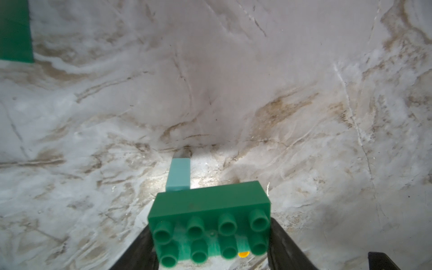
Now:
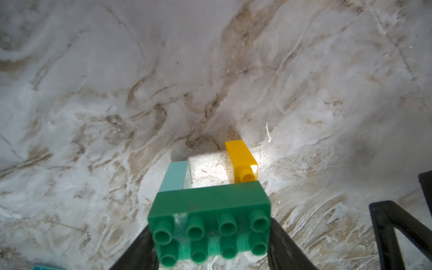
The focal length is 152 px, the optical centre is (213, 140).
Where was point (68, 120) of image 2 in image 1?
[98, 136]
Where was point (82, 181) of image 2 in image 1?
[84, 193]
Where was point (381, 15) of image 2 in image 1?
[362, 133]
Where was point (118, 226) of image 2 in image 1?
[102, 243]
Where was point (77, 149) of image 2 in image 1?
[94, 163]
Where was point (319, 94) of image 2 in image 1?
[311, 172]
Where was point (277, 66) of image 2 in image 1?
[288, 144]
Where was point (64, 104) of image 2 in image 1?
[100, 122]
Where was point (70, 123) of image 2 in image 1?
[98, 138]
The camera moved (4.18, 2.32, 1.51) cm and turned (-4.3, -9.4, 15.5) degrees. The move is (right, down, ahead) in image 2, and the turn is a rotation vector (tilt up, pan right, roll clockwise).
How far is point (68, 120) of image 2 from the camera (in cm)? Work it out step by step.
Match in image 1: (98, 136)
Lens distortion: small
Without the rotation = (98, 136) rotated by (4.3, 9.4, -15.5) degrees = (134, 150)
Shift in x = 134 - 68 = 66 px
Pixels from centre = 134 - 213 = -79 px
Depth = (focal length × move right - pixels from centre × move ahead) / shift = (152 × 4.18 - (-79) × 1.51) / 66 = (635.36 - (-119.29)) / 66 = 754.65 / 66 = 11.4 cm
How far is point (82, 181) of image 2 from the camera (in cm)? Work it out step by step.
Match in image 1: (84, 193)
Lens distortion: small
Without the rotation = (84, 193) rotated by (4.3, 9.4, -15.5) degrees = (139, 201)
Shift in x = 139 - 82 = 57 px
Pixels from centre = 139 - 213 = -74 px
Depth = (focal length × move right - pixels from centre × move ahead) / shift = (152 × 4.18 - (-74) × 1.51) / 57 = (635.36 - (-111.74)) / 57 = 747.1 / 57 = 13.1 cm
